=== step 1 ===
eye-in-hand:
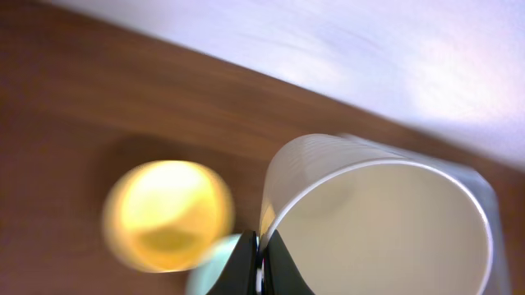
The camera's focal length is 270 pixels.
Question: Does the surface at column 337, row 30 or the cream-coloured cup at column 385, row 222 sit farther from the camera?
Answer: surface at column 337, row 30

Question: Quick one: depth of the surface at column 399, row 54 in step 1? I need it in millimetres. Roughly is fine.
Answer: 375

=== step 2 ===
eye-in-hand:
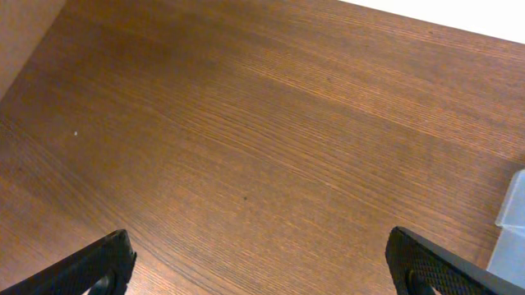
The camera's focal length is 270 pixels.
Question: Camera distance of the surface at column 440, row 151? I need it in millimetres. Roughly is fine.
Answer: 302

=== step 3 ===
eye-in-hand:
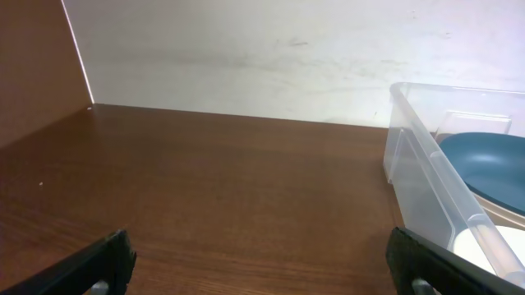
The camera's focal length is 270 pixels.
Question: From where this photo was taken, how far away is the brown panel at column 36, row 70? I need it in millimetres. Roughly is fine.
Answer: 561

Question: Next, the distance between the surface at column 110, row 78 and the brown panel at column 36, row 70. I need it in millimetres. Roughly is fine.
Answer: 145

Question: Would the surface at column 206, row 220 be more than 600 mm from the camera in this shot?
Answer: No.

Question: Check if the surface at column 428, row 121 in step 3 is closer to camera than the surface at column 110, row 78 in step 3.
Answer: Yes.

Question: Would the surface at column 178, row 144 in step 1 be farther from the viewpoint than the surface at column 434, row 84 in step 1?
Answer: No.

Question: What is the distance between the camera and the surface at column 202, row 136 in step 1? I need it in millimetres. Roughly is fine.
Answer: 383

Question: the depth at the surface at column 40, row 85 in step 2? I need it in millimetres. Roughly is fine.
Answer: 433

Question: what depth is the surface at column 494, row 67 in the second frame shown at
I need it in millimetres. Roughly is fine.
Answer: 317

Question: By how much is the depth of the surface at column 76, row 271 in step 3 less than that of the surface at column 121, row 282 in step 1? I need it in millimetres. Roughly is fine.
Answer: 232

